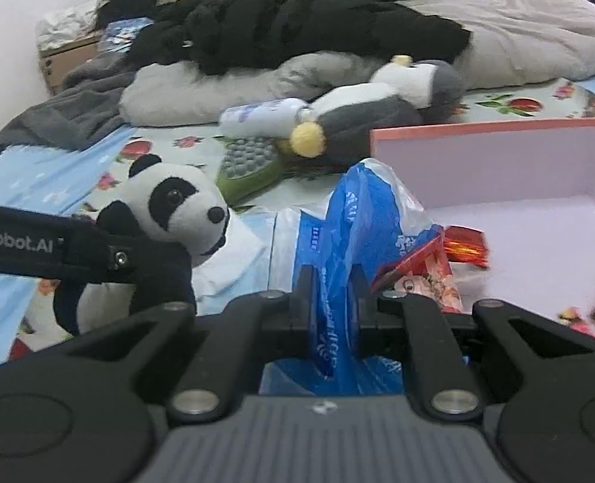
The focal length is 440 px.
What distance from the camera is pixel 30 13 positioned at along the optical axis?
1541 mm

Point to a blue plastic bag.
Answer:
[350, 230]

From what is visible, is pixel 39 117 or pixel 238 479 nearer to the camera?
pixel 238 479

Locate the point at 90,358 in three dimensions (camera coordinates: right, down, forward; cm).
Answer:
(-3.7, 2.2, 7.3)

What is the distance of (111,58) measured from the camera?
1.182m

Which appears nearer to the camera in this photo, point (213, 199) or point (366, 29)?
point (213, 199)

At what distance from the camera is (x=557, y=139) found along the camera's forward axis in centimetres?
47.3

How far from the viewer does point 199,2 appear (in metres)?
1.036

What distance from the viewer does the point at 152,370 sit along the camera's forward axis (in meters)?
0.071

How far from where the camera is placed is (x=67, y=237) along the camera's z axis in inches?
4.90

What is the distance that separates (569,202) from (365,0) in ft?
1.767

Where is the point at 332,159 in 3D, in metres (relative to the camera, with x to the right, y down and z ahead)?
(0.049, -0.115, 0.615)

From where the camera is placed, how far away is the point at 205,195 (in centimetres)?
19.6

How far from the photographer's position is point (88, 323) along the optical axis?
18.6 cm

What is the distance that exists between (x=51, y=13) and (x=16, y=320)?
181.5 cm

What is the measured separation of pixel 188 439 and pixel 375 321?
55 mm

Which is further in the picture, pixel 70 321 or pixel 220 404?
pixel 70 321

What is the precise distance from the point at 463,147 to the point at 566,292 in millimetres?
214
